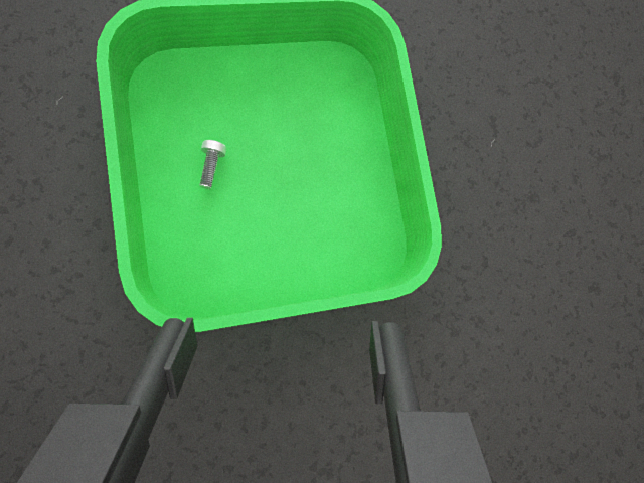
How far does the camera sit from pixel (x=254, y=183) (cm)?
Estimated at 21.2 cm.
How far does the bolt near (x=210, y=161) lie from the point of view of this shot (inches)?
Estimated at 7.9 in.
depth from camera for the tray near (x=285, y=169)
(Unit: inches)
Around 8.5 in.
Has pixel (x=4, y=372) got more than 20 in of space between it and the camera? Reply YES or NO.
NO.
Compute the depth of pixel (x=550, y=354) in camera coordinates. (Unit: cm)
Roughly 22.9 cm.
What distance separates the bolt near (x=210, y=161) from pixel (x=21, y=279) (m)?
It comes to 0.097 m.
